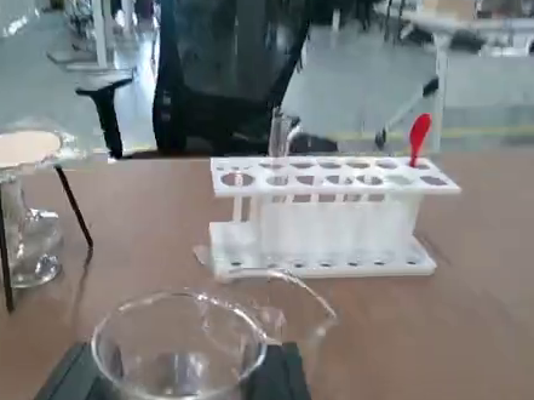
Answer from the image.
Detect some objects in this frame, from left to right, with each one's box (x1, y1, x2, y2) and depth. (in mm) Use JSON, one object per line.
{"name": "white test tube rack", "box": [209, 156, 460, 278], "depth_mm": 443}
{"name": "red plastic spoon", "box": [409, 113, 431, 167], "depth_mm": 450}

